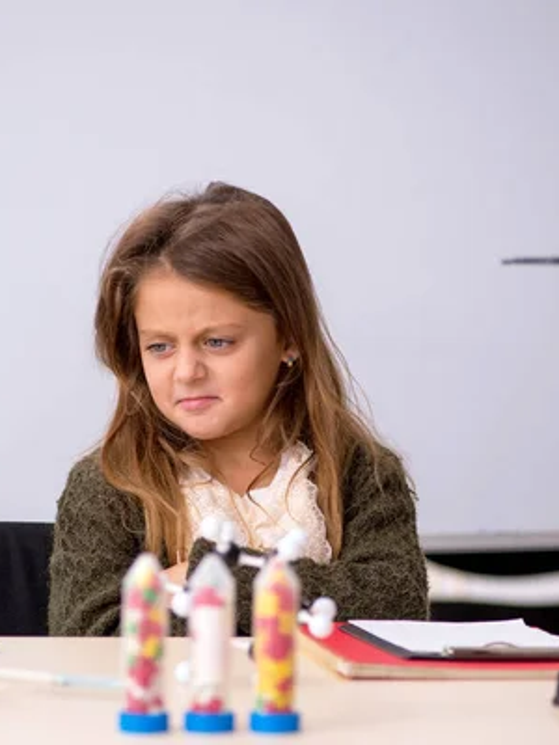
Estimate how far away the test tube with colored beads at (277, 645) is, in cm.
156.2
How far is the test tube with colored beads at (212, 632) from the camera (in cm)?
155.3
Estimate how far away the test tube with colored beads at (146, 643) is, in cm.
155.0
